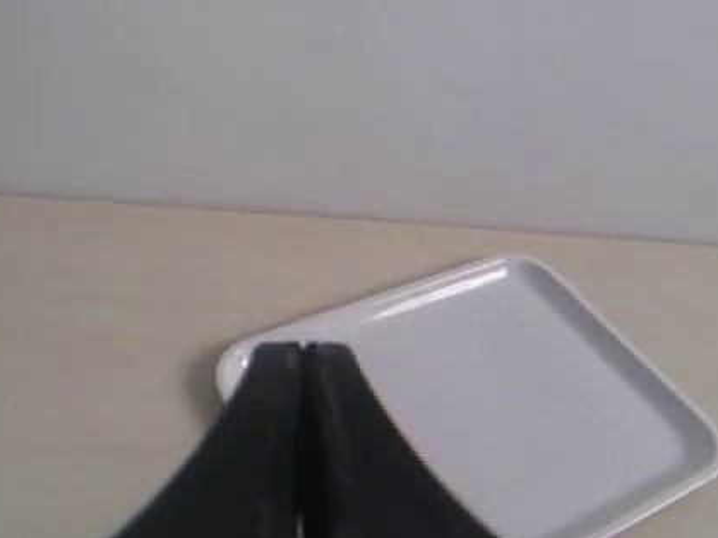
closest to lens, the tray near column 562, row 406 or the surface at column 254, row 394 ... surface at column 254, row 394
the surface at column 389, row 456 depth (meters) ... 0.088
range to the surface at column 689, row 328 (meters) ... 0.616
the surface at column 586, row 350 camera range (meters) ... 0.579
